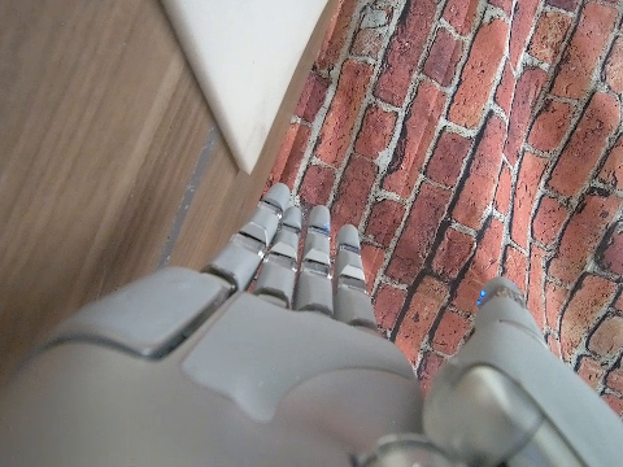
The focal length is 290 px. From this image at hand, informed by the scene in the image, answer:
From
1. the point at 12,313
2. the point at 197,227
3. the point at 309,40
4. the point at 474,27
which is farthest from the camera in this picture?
the point at 474,27

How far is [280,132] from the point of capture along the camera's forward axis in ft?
1.580

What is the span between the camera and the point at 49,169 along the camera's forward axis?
135 millimetres

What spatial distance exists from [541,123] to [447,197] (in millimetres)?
255

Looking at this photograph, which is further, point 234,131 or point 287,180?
point 287,180

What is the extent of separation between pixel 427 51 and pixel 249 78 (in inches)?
15.30

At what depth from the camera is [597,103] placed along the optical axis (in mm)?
488

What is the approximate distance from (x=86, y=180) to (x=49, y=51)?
0.055 m

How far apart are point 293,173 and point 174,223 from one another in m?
0.319

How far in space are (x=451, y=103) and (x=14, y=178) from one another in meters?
0.549

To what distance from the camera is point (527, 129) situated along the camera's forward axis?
0.538 metres

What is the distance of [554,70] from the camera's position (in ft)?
1.692

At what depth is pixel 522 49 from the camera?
52.4 cm

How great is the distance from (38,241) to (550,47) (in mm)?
768

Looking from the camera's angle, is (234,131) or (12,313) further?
(234,131)

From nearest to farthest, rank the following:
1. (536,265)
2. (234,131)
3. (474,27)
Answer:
1. (234,131)
2. (474,27)
3. (536,265)

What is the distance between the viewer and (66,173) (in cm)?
14.4

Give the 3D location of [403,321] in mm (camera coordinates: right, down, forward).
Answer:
(188, 166, 565)

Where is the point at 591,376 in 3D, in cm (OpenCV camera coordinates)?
(60.0, 28.5, 54.7)

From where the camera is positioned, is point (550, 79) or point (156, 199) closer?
point (156, 199)

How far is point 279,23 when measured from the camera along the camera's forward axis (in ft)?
0.929

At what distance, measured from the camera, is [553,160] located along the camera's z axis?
527 mm

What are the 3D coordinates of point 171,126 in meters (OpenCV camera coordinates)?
(-0.090, -0.065, 0.203)
